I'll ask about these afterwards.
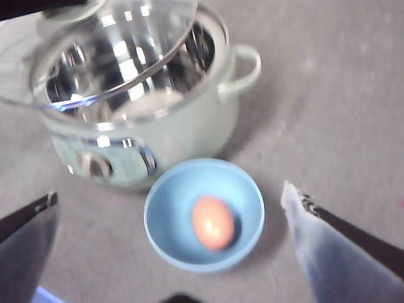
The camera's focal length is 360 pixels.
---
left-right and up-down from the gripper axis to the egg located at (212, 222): Right 0.04 m; down 0.15 m.
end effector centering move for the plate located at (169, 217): Left 0.01 m; down 0.16 m.
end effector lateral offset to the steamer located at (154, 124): Left 0.02 m.
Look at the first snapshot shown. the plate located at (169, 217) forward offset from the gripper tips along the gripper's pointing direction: 0.22 m.
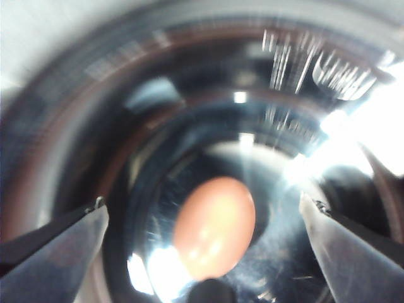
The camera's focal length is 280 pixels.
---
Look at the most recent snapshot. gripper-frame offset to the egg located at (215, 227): Right 0.00 m; down 0.02 m; forward 0.01 m.
